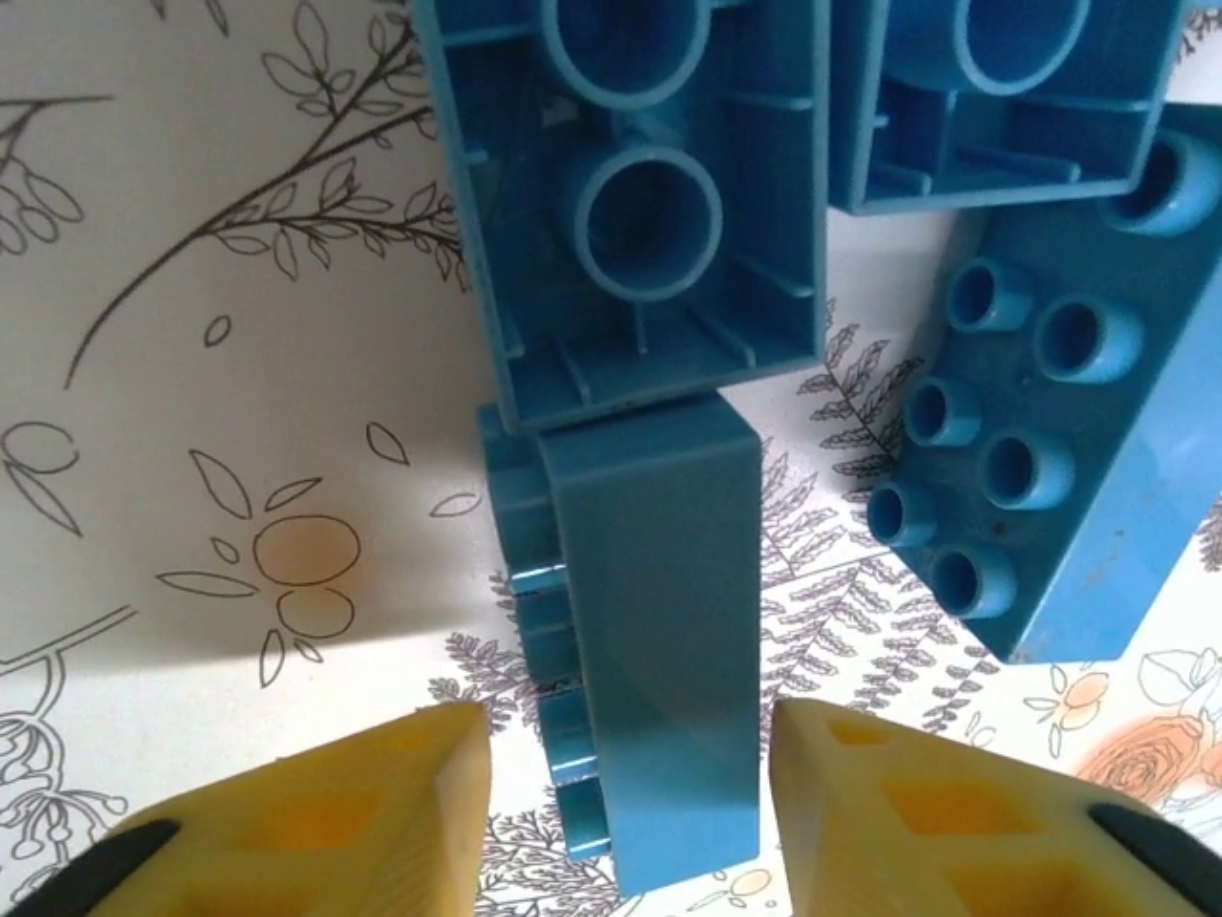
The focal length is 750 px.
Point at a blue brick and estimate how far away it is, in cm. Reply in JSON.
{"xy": [638, 142], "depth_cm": 6.2}
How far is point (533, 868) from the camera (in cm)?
13.7
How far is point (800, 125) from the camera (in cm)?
6.2
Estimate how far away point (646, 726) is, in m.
0.08
